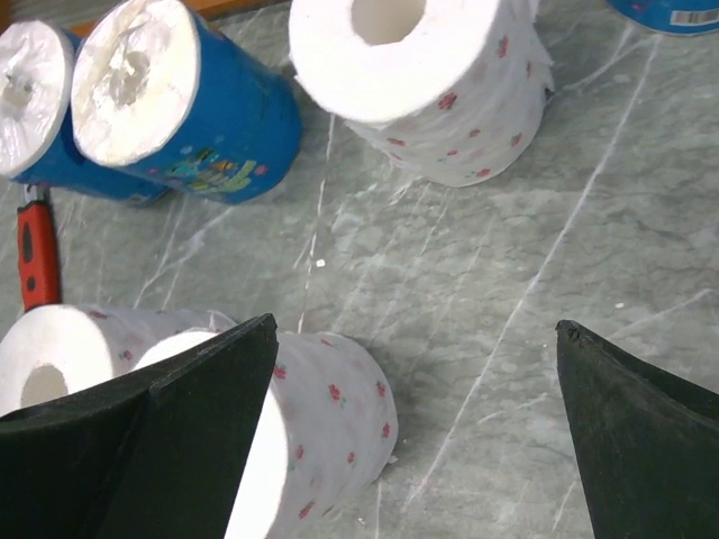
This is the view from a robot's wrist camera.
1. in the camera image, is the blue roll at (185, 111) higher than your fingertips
Yes.
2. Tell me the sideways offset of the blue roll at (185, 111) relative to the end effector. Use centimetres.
Roughly 13.5 cm left.
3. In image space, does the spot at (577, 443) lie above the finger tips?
No.
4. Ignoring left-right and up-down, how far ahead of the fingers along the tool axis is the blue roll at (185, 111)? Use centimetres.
Roughly 16.4 cm.
